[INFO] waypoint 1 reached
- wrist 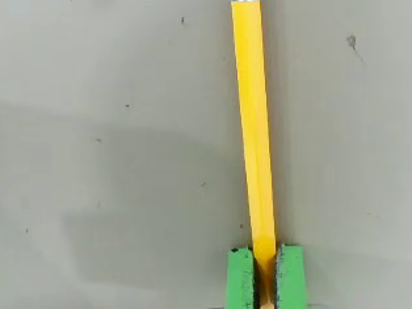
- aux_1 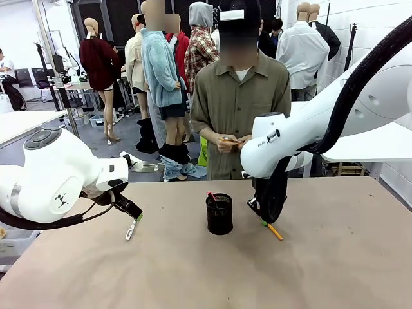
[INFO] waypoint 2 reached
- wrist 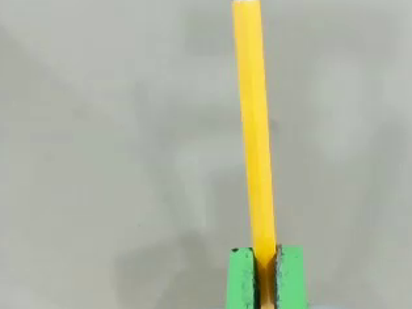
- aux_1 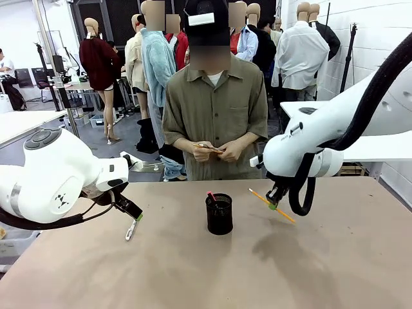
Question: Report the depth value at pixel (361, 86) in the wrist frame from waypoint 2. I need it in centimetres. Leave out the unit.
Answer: 16.9

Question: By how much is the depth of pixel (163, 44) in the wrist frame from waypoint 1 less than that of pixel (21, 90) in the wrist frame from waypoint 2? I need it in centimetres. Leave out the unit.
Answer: 6.2

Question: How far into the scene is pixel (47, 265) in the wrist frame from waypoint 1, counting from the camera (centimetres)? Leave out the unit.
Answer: 15.9

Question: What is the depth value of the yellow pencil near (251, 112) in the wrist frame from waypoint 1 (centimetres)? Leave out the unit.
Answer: 12.0

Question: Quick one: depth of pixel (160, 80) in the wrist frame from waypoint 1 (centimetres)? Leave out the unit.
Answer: 12.5

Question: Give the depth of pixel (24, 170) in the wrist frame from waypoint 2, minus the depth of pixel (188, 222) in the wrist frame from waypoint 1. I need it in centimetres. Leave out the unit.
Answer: 4.3

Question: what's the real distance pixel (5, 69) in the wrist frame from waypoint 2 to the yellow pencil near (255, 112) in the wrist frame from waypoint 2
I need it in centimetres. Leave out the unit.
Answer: 11.6

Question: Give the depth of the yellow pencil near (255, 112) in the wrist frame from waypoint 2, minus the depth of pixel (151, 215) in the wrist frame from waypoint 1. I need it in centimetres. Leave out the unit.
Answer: -2.5

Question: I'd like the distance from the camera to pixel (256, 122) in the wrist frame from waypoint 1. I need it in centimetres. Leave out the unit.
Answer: 12.1

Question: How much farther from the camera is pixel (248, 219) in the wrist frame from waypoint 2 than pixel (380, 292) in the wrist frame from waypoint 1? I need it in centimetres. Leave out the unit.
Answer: 2.9

